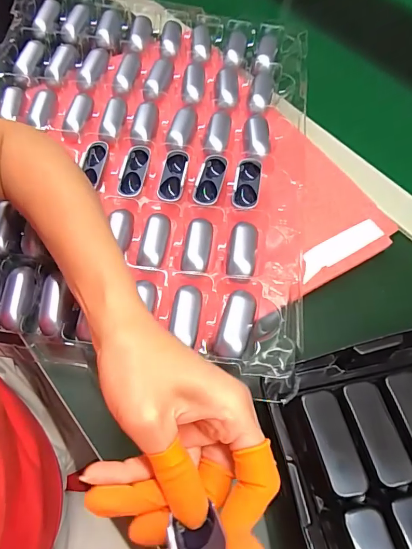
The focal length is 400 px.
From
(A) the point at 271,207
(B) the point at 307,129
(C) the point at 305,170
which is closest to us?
(A) the point at 271,207

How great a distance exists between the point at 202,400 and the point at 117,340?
5.2cm

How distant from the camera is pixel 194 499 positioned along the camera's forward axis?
188 millimetres

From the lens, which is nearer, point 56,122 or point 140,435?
point 140,435

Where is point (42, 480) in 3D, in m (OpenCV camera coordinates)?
(-0.166, 0.207, 0.383)

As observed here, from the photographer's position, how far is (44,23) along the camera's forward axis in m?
0.451

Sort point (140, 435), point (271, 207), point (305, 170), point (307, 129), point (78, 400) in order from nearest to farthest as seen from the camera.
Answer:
point (140, 435), point (78, 400), point (271, 207), point (305, 170), point (307, 129)

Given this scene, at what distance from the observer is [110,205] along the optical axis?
35.9cm

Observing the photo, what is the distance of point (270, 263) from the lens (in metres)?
0.337

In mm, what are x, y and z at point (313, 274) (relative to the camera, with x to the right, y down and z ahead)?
(92, 0, 369)

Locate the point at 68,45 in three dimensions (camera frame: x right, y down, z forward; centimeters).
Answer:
(-15.8, -26.1, 43.8)

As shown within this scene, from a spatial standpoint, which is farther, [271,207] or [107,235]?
[271,207]

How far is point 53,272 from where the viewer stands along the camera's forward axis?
33.1 cm

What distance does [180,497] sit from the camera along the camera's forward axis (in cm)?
18.8

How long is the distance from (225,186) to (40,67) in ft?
0.840

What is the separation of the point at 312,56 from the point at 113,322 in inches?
19.89

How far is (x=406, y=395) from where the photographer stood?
11.59 inches

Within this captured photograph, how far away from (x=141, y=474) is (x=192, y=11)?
500 millimetres

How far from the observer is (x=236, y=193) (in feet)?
1.226

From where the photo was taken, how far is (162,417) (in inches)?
7.11

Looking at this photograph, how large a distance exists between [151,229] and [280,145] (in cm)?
15.6

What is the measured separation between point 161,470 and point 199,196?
24.8 centimetres

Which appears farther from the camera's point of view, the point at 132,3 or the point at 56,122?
the point at 132,3
